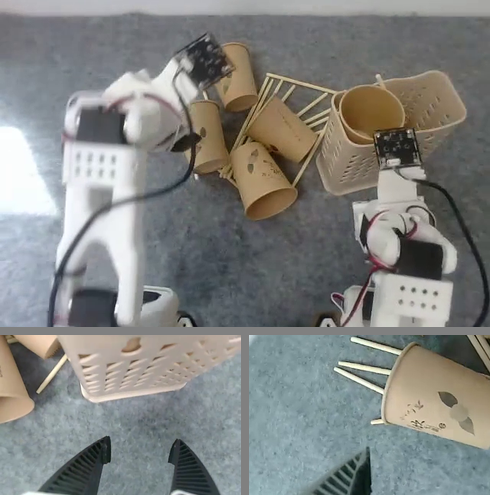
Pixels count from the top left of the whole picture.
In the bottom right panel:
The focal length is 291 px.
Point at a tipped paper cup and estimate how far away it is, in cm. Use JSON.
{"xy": [449, 405], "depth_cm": 21.4}
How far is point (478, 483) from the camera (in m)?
0.26
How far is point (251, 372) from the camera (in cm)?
39.2
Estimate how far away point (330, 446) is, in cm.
33.3
